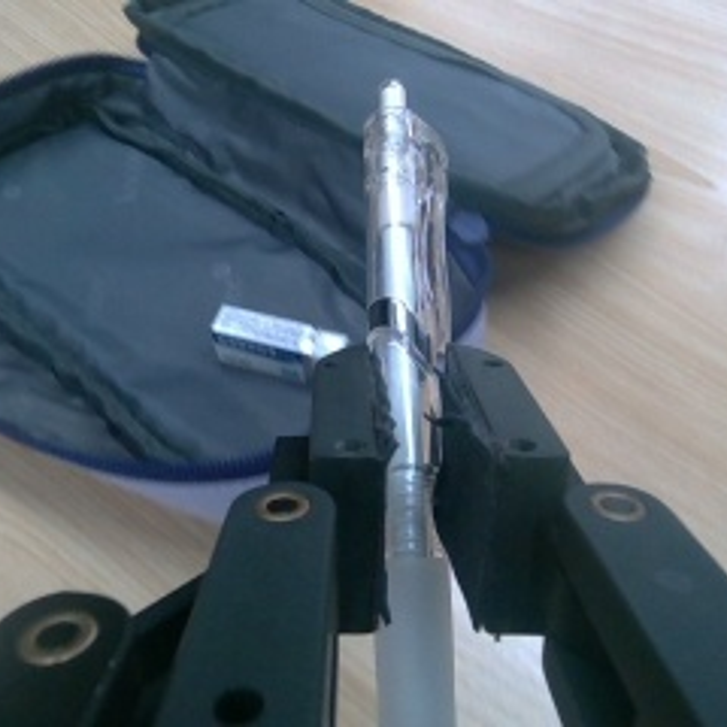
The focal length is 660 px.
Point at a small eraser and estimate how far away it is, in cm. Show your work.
Position in the image: (277, 334)
Endpoints: (270, 375), (284, 319)
Size in pixels = √((284 - 270)² + (375 - 319)²) = 58 px
Actual size ≈ 1.9 cm
Depth = focal length · actual size / size in pixels = 660 · 1.9 / 58 = 21.6 cm
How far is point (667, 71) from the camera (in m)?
0.302
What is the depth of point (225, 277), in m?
0.238
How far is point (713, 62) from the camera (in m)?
0.304
